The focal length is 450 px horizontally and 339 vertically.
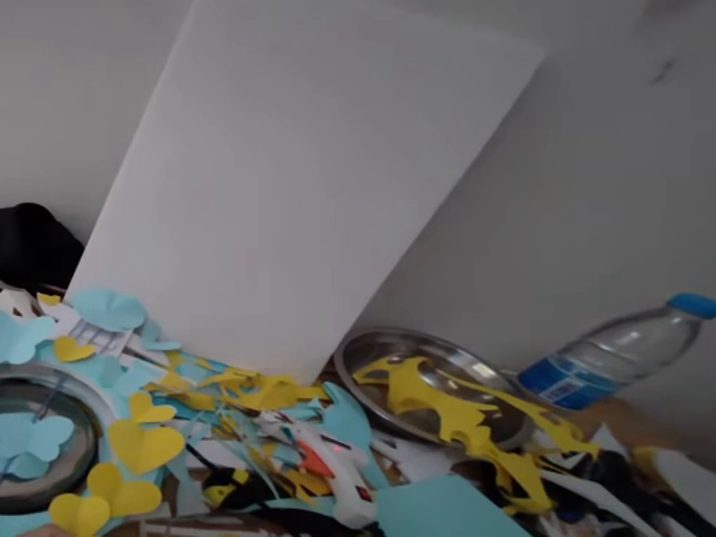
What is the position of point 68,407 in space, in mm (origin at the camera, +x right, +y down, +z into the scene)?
(-199, 137, 283)

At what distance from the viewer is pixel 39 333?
27.4 centimetres

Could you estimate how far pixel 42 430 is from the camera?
236mm

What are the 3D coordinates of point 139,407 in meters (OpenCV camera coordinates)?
(-0.135, 0.126, 0.280)

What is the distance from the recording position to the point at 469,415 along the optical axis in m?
0.455

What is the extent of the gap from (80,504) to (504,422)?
16.25 inches

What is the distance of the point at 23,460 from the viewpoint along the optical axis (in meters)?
0.215

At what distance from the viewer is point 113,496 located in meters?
0.219

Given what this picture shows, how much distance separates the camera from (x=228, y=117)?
39.5 cm

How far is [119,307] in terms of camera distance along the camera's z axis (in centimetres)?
39.7

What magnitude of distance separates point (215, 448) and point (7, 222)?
1.148 feet

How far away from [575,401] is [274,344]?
30.5 cm

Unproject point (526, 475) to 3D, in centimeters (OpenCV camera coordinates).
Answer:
(12.9, 22.2, 44.3)

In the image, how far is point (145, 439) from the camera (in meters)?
0.263

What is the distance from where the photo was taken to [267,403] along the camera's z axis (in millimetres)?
421
